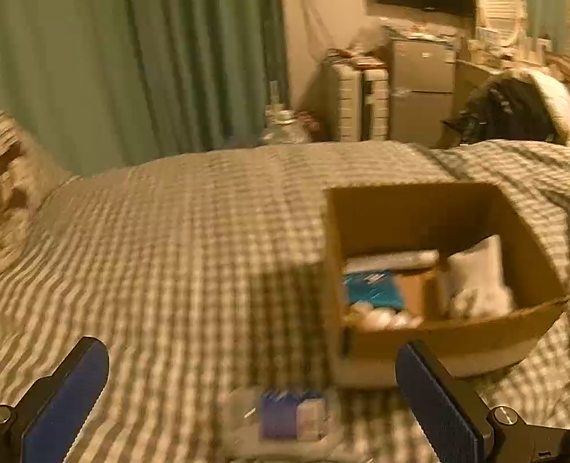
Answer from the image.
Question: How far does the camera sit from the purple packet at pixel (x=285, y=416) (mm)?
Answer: 246 millimetres.

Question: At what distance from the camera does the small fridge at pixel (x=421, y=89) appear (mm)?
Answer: It's roughly 1755 millimetres from the lens.

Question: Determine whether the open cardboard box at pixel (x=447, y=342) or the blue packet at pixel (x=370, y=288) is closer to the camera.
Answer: Pretty sure it's the open cardboard box.

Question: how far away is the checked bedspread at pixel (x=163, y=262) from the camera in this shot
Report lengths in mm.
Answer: 446 millimetres from the camera.

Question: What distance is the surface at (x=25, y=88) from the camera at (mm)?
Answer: 808 millimetres or so.

